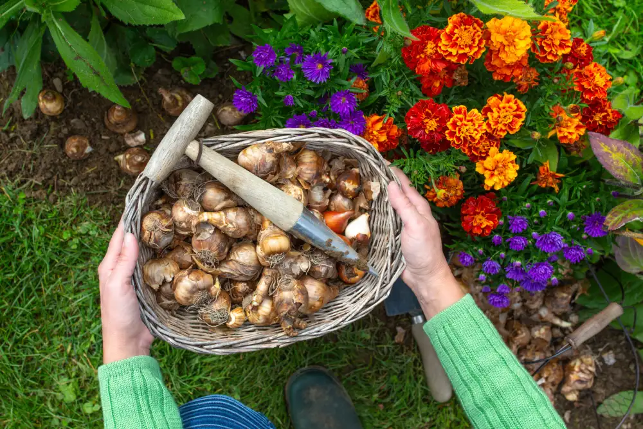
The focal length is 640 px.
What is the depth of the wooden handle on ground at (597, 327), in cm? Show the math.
Edge pixels: (568, 343), (621, 306)
Actual span across the line of sight ≈ 9.6 cm
Span in the image = √((621 − 568)² + (343 − 306)²) = 65 px
Distance from the camera = focal length × actual span ÷ span in the image = 640 × 9.6 ÷ 65 = 94.5 cm
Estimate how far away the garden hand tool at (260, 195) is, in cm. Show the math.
Edge pixels: (166, 134), (375, 275)
Actual span across the line of sight ≈ 28.9 cm
Span in the image = √((375 − 166)² + (275 − 134)²) = 252 px
Distance from the camera = focal length × actual span ÷ span in the image = 640 × 28.9 ÷ 252 = 73.4 cm
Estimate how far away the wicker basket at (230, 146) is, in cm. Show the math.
Edge pixels: (123, 226), (401, 226)
Actual span across the line of sight ≈ 32.9 cm
Span in the image = 401 − 123 = 278 px
Distance from the camera = focal length × actual span ÷ span in the image = 640 × 32.9 ÷ 278 = 75.7 cm
